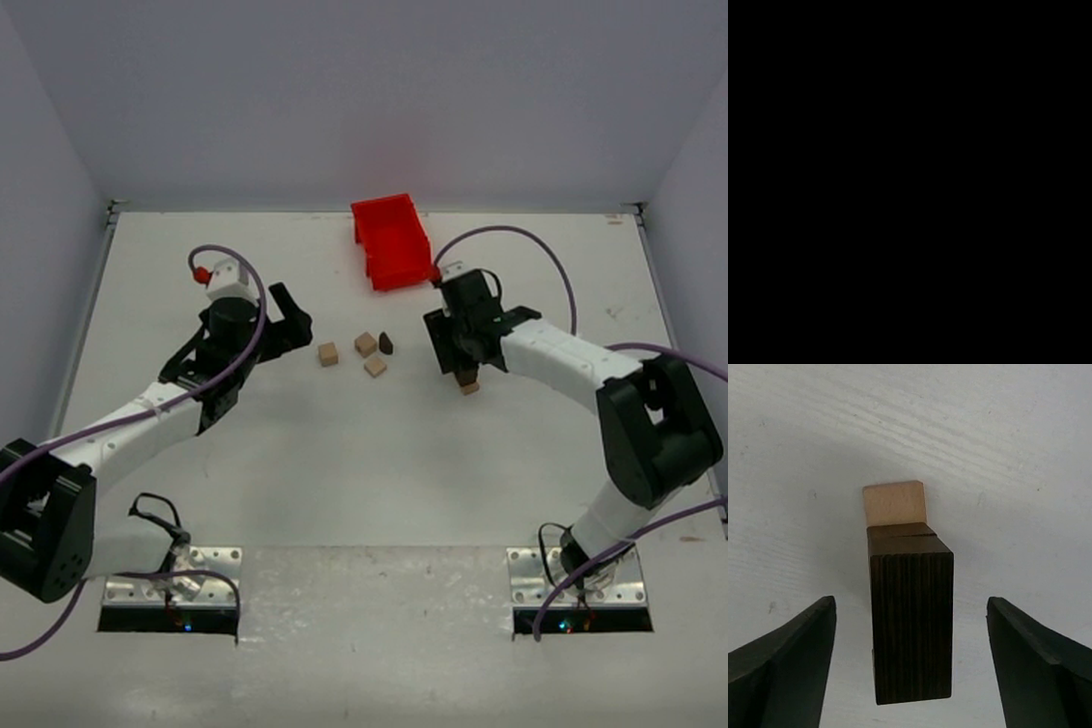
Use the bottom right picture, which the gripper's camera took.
Query: The pale block at (895, 503), left of the hand or right of it? Tell me briefly.
Result: Left, that's it.
Query: how far from the wood block tower at (910, 622) are the gripper tips right now
Tell me briefly.
Result: The wood block tower at (910, 622) is 0.5 inches away.
Query: Quick one: depth of the pale block at (895, 503)? Tell me briefly.
Result: The camera is 7.3 inches from the pale block at (895, 503).
